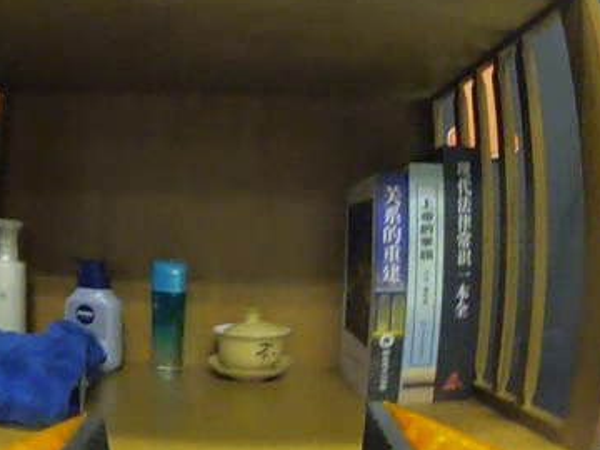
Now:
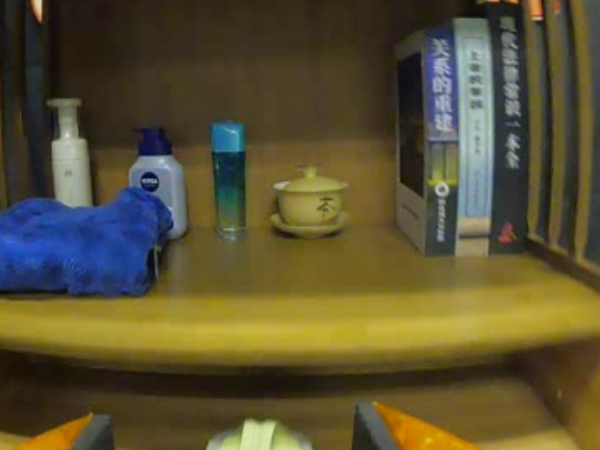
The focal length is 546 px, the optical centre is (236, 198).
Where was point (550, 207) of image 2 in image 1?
[500, 352]
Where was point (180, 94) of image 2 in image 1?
[125, 224]
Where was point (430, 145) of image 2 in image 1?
[377, 296]
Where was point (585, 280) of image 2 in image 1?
[533, 427]
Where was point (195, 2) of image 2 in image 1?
[149, 128]
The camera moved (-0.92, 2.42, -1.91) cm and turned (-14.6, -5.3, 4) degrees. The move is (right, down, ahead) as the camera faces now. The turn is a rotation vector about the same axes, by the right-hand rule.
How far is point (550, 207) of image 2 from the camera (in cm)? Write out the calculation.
Match in image 1: (500, 352)
Lens distortion: too large to triangulate
Depth by eye ≈ 46.1 cm
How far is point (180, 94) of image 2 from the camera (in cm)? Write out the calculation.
Match in image 1: (125, 224)
Lens distortion: too large to triangulate
Depth by eye ≈ 70.9 cm
